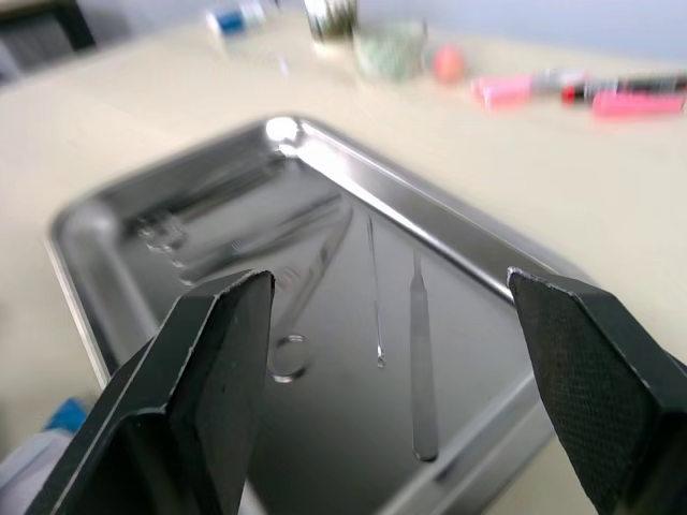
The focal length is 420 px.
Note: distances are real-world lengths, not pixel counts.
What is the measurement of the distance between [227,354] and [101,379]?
0.184 m

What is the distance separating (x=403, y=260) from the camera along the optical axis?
10.50 inches

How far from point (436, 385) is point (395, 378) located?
2.0cm

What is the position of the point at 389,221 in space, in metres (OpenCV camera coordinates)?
(0.032, -0.023, 0.299)

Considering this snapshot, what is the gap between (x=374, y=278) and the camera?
257mm

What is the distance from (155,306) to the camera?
252mm

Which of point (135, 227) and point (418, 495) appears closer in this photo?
point (418, 495)

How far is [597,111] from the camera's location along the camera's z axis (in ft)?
1.255

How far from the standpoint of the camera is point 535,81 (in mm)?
391

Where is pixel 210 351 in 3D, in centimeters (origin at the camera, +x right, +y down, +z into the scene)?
(-2.0, 1.4, 6.3)

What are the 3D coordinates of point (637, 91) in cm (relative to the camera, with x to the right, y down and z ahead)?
(25.0, -13.8, 35.4)

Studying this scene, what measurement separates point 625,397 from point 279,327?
0.633 ft

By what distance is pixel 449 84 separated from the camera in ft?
1.533

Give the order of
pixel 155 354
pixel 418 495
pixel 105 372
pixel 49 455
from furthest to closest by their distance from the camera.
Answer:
pixel 105 372
pixel 49 455
pixel 418 495
pixel 155 354

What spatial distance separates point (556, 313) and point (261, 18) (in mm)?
753

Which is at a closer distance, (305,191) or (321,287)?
(321,287)

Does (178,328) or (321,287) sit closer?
(178,328)

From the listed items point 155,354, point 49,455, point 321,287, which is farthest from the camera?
point 321,287

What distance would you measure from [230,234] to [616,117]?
0.348m

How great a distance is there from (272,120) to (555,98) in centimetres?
28.5

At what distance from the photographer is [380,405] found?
19.5 cm

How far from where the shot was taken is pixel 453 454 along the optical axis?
0.175 meters

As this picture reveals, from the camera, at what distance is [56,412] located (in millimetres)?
202
